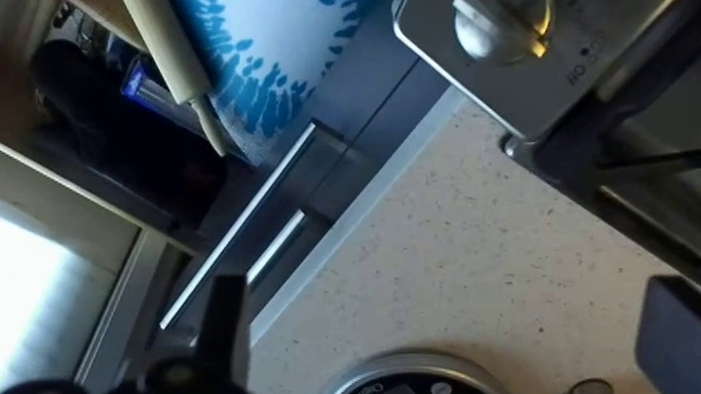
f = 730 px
Which is farther from the spot the photo was taken from, the table at 458,260 or the point at 329,37? -> point at 329,37
Taking depth into account, what's the distance between the point at 564,197 and the table at 458,260? (Unit: cm) A rough figure will do. -> 8
What depth would a depth sensor at the camera report for the point at 219,16? (Unit: cm) A rough figure will do. -> 105
does the point at 502,257 sit further than 39 cm away from the lens -> Yes.
Work out how far the point at 564,197 is from the camera's viewpoint. (Unit: cm) A rough figure will do. -> 48
Distance of the point at 78,130 from camera < 70 cm? -> No.
